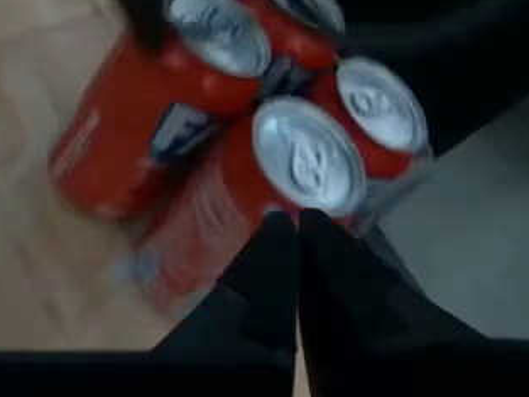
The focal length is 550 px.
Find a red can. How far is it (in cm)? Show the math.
Location: (164, 95)
Edges: (109, 58), (197, 144)
Apparent size = sqrt((197 - 109)^2 + (144 - 58)^2) = 123 px
Actual size ≈ 5.6 cm
Depth = focal length * actual size / apparent size = 550 * 5.6 / 123 = 25.0 cm
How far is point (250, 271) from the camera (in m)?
0.077
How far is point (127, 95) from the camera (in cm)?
24.6
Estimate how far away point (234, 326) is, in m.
0.062
